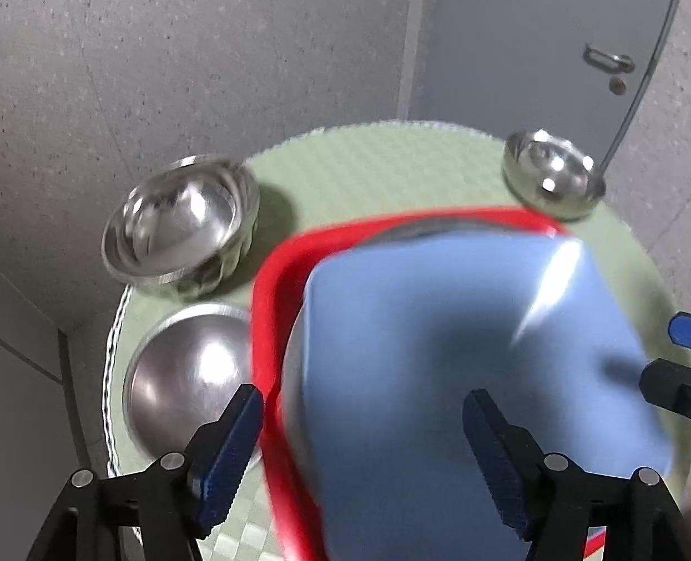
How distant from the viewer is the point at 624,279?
0.33m

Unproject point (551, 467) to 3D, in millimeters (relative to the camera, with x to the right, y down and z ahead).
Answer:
(48, 44, 62)

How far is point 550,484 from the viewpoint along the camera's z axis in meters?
0.06

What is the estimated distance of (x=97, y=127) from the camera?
730mm

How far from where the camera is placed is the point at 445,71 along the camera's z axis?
3.566 feet

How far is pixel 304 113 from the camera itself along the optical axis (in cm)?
112.0

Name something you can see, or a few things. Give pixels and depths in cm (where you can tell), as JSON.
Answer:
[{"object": "fluted steel bowl", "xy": [177, 231]}, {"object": "red tray", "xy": [271, 336]}, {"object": "small steel bowl", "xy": [551, 182]}, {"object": "blue square plate", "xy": [449, 381]}, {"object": "flat steel plate", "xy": [189, 386], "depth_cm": 26.5}]

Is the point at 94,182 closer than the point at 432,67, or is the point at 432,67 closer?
the point at 94,182

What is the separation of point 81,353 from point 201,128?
3.750ft

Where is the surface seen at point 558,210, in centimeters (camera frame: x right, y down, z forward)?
(25.4, -8.7, 34.9)

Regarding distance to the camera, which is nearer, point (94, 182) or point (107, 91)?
point (107, 91)

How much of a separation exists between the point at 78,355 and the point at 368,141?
5.157 feet

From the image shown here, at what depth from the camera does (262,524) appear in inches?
8.97

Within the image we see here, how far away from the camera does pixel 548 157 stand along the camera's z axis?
0.38 meters

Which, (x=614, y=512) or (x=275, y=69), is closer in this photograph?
(x=614, y=512)

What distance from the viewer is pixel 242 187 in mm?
329

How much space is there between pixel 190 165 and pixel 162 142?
75.4cm

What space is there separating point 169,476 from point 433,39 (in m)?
1.43
